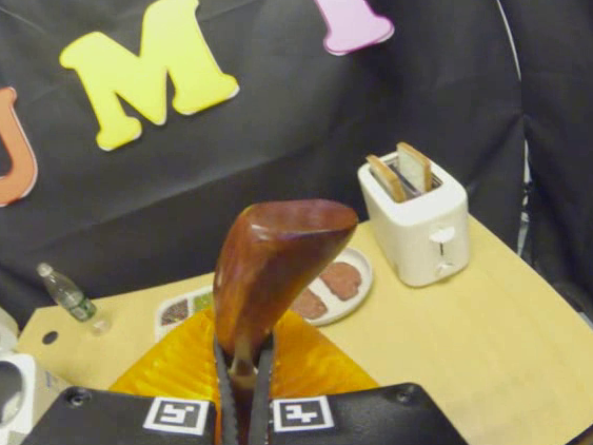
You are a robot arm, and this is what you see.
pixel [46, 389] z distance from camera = 14.2 in
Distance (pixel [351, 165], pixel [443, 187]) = 13.5 in
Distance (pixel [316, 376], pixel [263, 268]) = 1.8 in
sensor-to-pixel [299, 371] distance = 3.8 in
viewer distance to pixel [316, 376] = 3.7 in
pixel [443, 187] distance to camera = 18.1 in
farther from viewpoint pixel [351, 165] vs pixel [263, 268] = pixel [351, 165]
